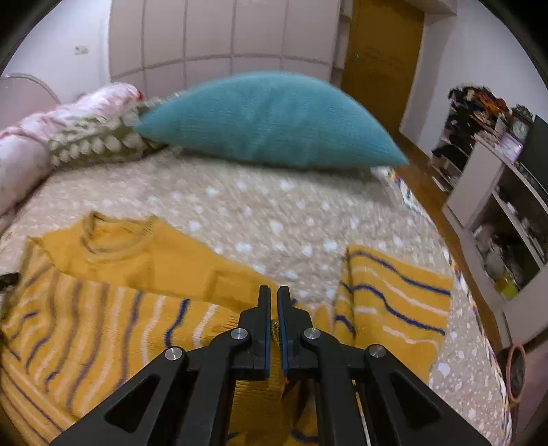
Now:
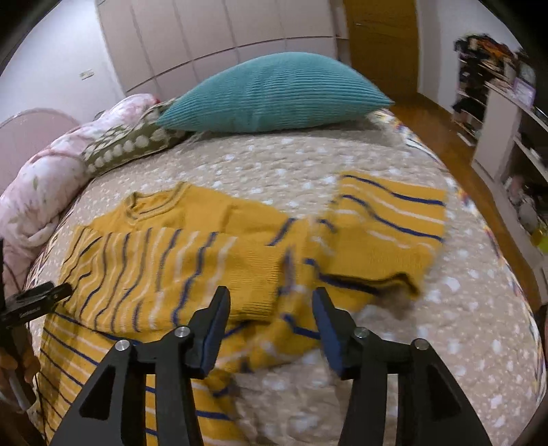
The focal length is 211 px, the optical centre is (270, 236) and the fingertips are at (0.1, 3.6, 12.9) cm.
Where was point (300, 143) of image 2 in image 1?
[301, 191]
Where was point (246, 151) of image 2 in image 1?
[234, 188]
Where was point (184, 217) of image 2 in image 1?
[152, 271]
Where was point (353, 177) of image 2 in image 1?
[367, 255]
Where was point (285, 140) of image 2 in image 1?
[283, 184]
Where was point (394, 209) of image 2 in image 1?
[404, 296]
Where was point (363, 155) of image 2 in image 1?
[369, 219]
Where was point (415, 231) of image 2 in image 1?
[422, 323]
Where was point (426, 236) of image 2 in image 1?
[431, 329]
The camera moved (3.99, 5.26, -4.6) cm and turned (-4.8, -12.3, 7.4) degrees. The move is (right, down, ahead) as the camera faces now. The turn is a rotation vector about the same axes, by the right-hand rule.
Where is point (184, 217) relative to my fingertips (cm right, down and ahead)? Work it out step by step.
Same point in image 1: (152, 271)
Lens distortion: too large to triangulate
Depth ≈ 25.0 cm
Right of the camera ≈ -10.8 cm
Down from the camera ≈ -2.4 cm
From the fingertips = (right, down, depth) − fingertips = (-10.8, -2.4, 25.0) − (0.1, 3.6, 12.9) = (-10.9, -6.0, 12.1) cm
Between the fingers? no
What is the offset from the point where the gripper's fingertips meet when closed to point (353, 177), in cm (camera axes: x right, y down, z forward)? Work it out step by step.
Same point in image 1: (367, 255)
Lens distortion: small
Corrected for the turn = (367, 255) rotated by (4.8, 12.3, -7.4) degrees = (429, 221)
Parallax in x = 429 − 353 = 76 px
Pixels from centre = 429 − 270 = 159 px
Depth = (focal length × move right − pixels from centre × move ahead) / parallax = (211 × 3.99 − 159 × (-4.6)) / 76 = (841.89 − (-731.4)) / 76 = 1573.29 / 76 = 20.7 cm
Right of the camera ≈ 8.9 cm
Down from the camera ≈ -6.3 cm
From the fingertips = (right, down, depth) − fingertips = (8.9, -6.3, 20.7) − (0.1, 3.6, 12.9) = (8.8, -9.9, 7.8) cm
Between the fingers? no
